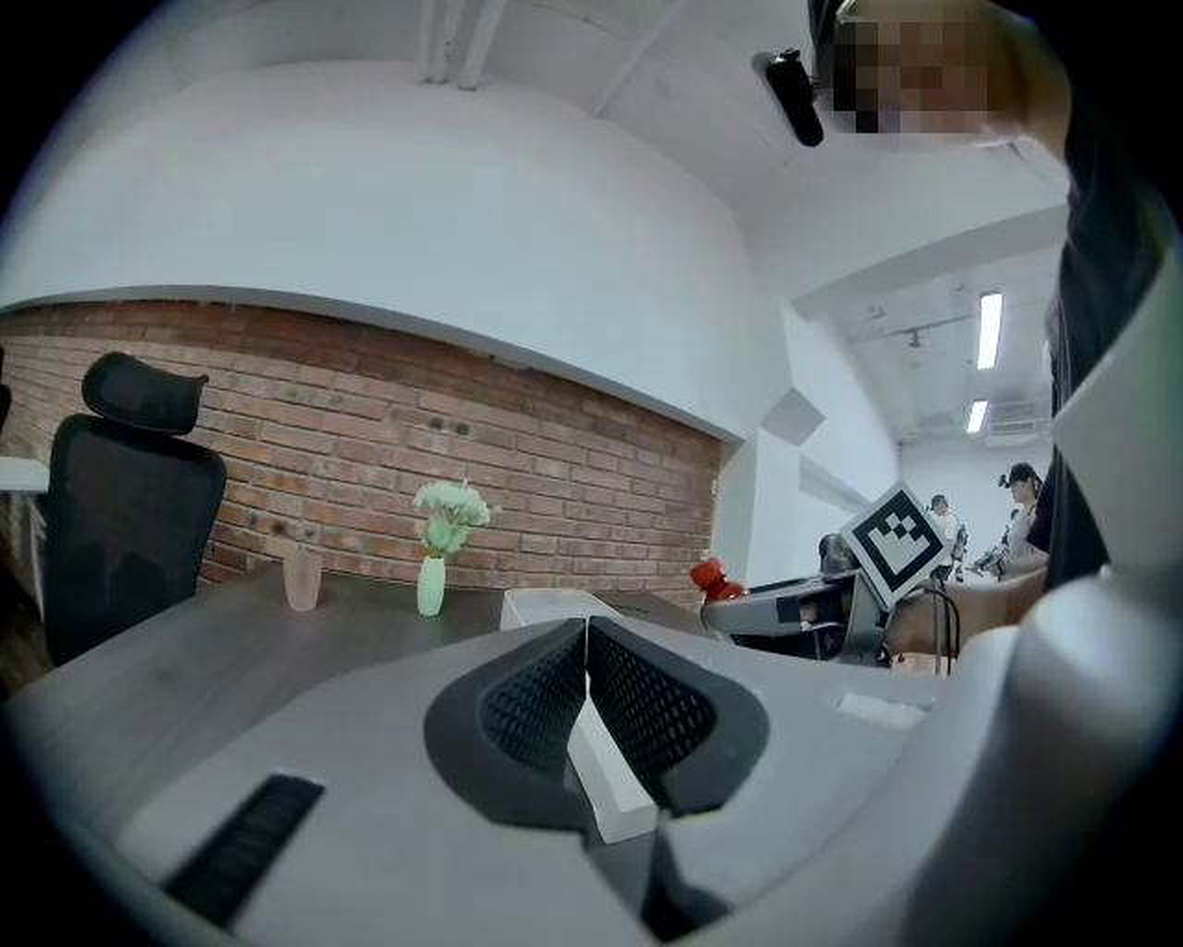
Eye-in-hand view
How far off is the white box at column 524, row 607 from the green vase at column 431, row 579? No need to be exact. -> 0.22 m.
